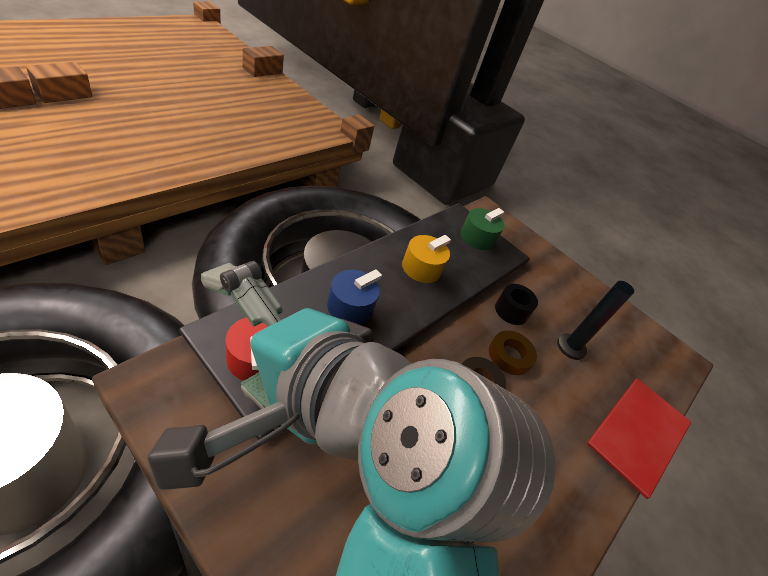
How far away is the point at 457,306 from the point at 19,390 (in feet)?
3.159

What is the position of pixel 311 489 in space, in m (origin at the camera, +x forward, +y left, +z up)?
(0.374, 0.060, -0.166)

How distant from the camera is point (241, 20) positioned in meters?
3.133

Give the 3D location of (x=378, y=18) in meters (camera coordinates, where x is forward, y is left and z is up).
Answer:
(1.939, 0.024, 1.153)

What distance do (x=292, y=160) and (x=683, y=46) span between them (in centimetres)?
416.1

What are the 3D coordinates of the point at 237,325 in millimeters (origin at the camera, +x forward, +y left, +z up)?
(412, 133, -34)

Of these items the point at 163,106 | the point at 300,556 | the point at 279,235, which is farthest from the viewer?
the point at 163,106

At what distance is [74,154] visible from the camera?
145.2cm

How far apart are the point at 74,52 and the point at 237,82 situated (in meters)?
0.646

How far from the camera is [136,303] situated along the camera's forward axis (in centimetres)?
118.4

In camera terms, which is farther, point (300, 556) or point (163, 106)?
point (163, 106)

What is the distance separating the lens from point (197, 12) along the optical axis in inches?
94.03

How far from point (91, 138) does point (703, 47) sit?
4.763m

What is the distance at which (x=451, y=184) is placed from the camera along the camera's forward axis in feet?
6.796

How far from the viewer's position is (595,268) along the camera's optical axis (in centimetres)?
210.9

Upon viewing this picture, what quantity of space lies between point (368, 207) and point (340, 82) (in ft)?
4.983

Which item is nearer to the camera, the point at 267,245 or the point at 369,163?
the point at 267,245

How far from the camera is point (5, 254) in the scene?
4.026 feet

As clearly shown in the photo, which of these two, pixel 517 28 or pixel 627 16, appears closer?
pixel 517 28

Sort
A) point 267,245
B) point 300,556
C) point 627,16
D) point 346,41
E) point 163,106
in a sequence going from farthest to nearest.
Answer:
point 627,16 > point 346,41 > point 163,106 > point 267,245 > point 300,556

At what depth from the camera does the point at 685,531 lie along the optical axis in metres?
1.321

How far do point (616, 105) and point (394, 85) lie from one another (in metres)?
2.623

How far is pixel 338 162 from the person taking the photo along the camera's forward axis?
1.930 metres
